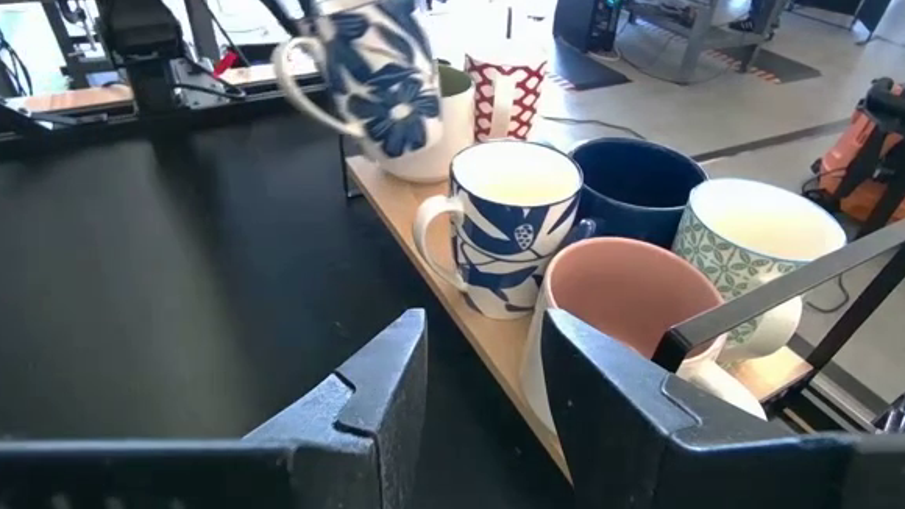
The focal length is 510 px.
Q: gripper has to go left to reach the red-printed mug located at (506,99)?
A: No.
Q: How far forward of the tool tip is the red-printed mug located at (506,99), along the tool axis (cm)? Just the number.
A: 38.4
